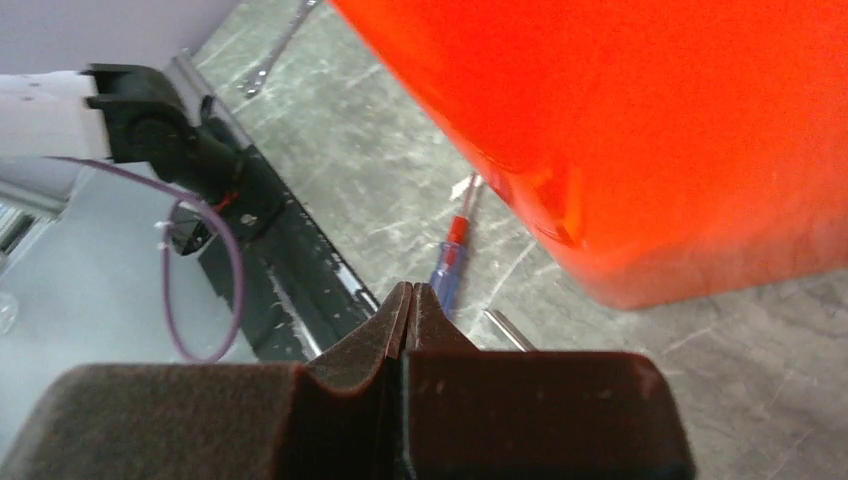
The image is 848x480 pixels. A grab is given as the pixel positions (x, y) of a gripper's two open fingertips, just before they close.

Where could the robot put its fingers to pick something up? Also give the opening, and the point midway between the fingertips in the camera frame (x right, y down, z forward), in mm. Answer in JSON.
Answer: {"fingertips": [[433, 254], [477, 262]], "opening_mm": 38, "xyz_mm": [18, 16, 340]}

